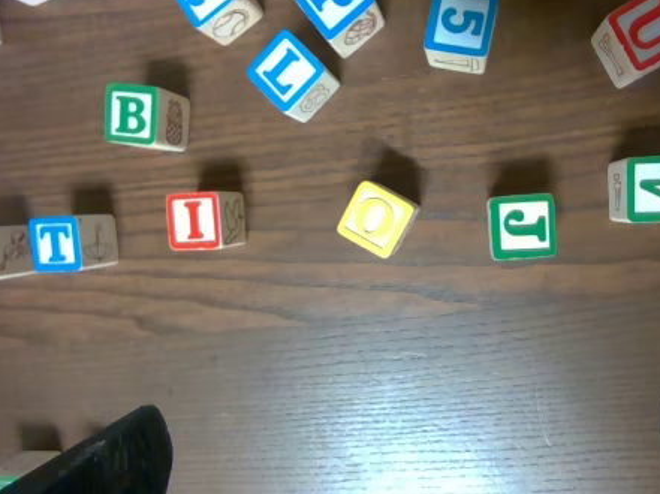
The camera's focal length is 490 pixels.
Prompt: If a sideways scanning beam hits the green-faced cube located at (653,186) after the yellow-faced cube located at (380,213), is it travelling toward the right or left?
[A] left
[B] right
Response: [B]

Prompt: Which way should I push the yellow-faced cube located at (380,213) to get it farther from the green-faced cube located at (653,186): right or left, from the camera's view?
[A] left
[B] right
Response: [A]

